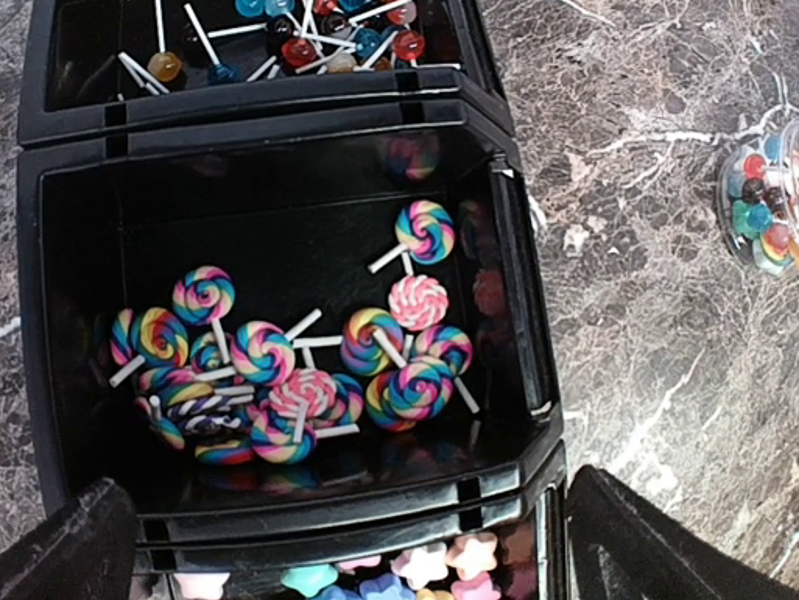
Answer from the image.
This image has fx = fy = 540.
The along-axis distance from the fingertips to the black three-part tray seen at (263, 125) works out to 90 millimetres.
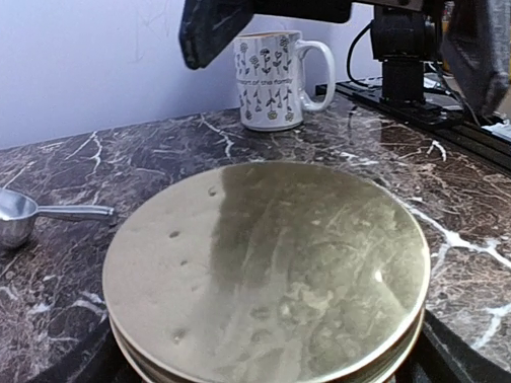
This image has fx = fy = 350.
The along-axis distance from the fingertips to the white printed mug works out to 340 millimetres.
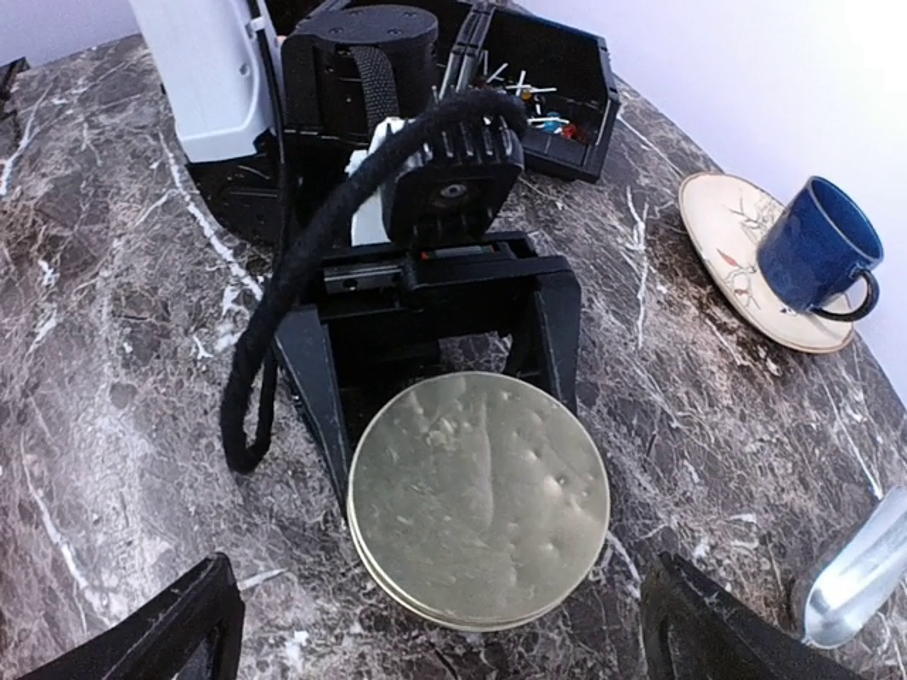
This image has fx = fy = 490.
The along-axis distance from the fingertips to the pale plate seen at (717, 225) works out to 316 millimetres.
